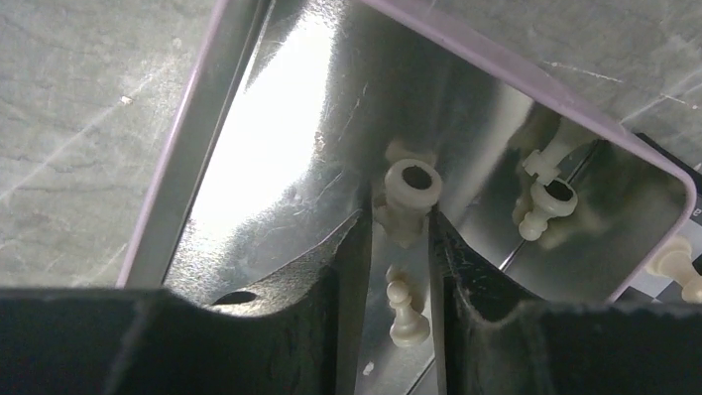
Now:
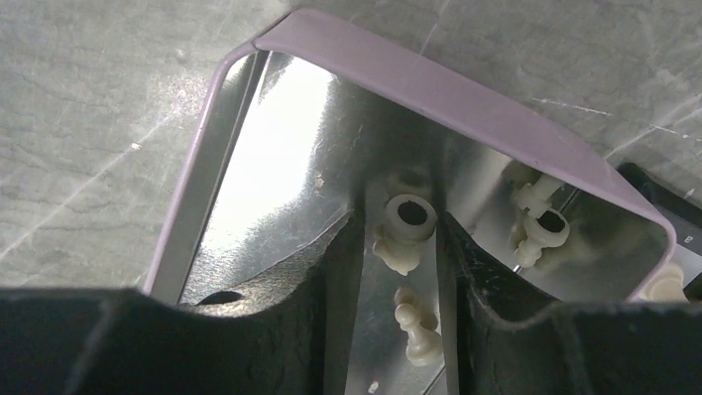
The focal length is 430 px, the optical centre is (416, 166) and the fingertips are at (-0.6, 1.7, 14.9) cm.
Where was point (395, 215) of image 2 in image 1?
[398, 179]
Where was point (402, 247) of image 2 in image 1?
[404, 215]
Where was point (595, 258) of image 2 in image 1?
[603, 228]
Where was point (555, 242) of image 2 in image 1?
[564, 211]
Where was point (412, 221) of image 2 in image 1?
[417, 185]
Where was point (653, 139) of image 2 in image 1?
[663, 109]
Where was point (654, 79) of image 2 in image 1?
[666, 46]
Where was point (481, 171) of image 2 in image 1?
[489, 136]
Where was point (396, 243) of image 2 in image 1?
[398, 210]
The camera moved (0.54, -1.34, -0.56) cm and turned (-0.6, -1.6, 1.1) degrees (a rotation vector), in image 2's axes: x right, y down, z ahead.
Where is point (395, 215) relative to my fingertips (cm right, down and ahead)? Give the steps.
In image 1: (398, 179)
Lens distortion: small
Corrected for the turn = (398, 179) rotated by (0.6, 1.6, -1.1) degrees = (410, 175)
Parallax in y = 175 - 215 = -40 px
Pixels from centre = 175 - 166 = 9 px
Depth = (focal length × move down - pixels from centre × move ahead) / parallax = (430 × (-1.34) - 9 × (-0.56)) / (-40) = (-576.2 - (-5.04)) / (-40) = -571.16 / (-40) = 14.3 cm
Right of the camera = (x - centre x) × depth / focal length = (395 - 416) × 14.3 / 430 = -0.7 cm
Down from the camera = (y - centre y) × depth / focal length = (215 - 166) × 14.3 / 430 = 1.6 cm
From the fingertips = (right, down, depth) - fingertips = (-0.7, 1.6, 14.3) - (-0.6, 1.7, 14.9) = (-0.1, -0.1, -0.6) cm
If I closed now, would that point be between the fingertips? yes
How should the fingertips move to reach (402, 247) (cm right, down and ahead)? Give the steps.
In image 1: (404, 215)
Lens distortion: small
Corrected for the turn = (404, 215) rotated by (0.6, 1.6, -1.1) degrees = (417, 211)
Parallax in y = 211 - 247 = -36 px
Pixels from centre = 211 - 166 = 45 px
Depth = (focal length × move down - pixels from centre × move ahead) / parallax = (430 × (-1.34) - 45 × (-0.56)) / (-36) = (-576.2 - (-25.2)) / (-36) = -551 / (-36) = 15.3 cm
Right of the camera = (x - centre x) × depth / focal length = (402 - 416) × 15.3 / 430 = -0.5 cm
Down from the camera = (y - centre y) × depth / focal length = (247 - 166) × 15.3 / 430 = 2.9 cm
From the fingertips = (right, down, depth) - fingertips = (-0.5, 2.9, 15.3) - (-0.6, 1.7, 14.9) = (0.1, 1.2, 0.4) cm
If I closed now, would that point be between the fingertips? maybe
